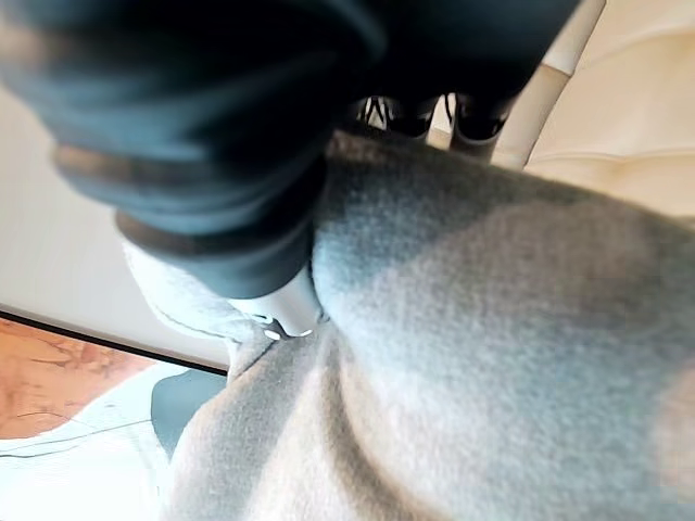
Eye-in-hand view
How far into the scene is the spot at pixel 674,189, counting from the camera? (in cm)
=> 35.5 centimetres
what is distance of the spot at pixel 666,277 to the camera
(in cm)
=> 6.8 centimetres
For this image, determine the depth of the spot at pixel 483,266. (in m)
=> 0.073 metres
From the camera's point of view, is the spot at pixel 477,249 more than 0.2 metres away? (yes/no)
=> no
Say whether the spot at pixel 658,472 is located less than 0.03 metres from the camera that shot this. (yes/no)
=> no
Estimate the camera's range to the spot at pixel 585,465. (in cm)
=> 6.9 centimetres
